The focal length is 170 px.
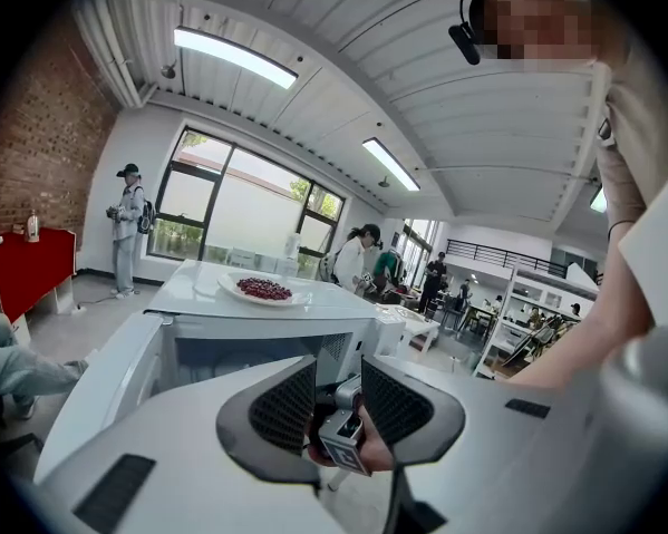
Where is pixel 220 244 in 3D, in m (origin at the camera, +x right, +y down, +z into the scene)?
(-2.049, -0.416, 2.729)

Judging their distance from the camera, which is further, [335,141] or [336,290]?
[335,141]

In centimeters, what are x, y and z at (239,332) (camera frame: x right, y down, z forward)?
(-11.7, 8.0, 18.3)

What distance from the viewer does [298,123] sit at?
6.865ft

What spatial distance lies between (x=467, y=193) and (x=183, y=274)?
3633 millimetres

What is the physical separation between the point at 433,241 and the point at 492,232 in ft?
7.010

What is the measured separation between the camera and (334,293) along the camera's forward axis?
446mm

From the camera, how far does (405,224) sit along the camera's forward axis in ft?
16.842

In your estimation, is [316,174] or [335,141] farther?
[316,174]

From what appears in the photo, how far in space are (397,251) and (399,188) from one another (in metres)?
2.327

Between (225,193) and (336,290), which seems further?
(225,193)

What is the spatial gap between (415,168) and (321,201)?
82.84 inches

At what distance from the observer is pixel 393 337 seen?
341mm

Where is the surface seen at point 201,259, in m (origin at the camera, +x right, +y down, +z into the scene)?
(-2.332, -0.157, 2.552)

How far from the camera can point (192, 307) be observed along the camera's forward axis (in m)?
0.164

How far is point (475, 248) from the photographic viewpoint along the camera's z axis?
4807 millimetres

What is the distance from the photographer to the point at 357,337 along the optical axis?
1.052ft

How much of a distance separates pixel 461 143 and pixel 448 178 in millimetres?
854

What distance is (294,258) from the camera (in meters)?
2.966

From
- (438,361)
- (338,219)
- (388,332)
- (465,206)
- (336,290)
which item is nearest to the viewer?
(388,332)

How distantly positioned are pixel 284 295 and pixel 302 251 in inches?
142.99

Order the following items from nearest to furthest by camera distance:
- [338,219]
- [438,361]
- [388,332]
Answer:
[388,332]
[438,361]
[338,219]

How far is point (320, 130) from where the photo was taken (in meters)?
2.186
